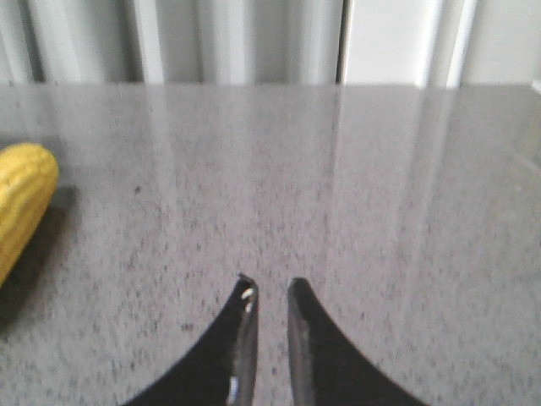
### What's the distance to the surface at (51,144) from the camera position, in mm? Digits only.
409

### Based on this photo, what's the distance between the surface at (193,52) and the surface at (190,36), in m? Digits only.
0.022

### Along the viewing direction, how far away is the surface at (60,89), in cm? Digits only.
58.9

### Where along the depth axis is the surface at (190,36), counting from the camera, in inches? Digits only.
23.8

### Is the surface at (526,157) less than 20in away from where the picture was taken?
Yes.

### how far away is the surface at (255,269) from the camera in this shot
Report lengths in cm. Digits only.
24.4

